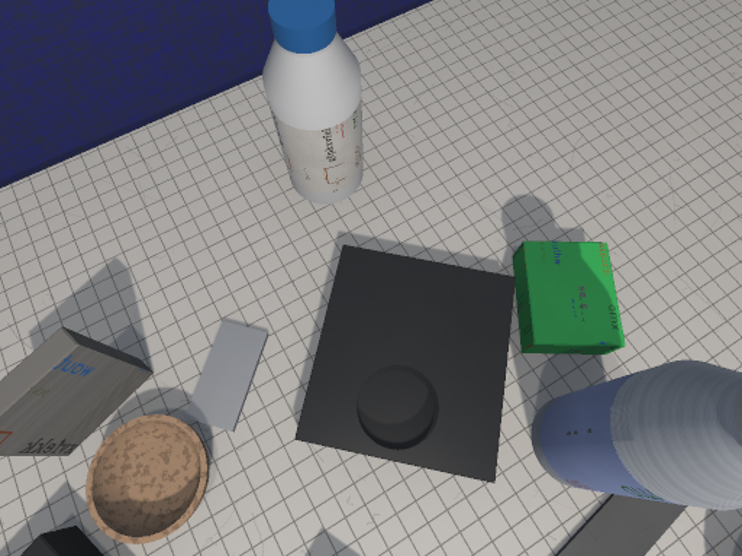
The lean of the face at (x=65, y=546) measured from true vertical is 0 deg.
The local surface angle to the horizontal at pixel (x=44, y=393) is 90 deg.
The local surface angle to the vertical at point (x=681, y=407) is 21 deg.
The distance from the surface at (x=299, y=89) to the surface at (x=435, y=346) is 154 mm.
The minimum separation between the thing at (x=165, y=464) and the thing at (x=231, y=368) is 6 mm.
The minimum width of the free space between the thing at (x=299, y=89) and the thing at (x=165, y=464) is 159 mm.
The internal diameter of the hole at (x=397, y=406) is 45 mm.
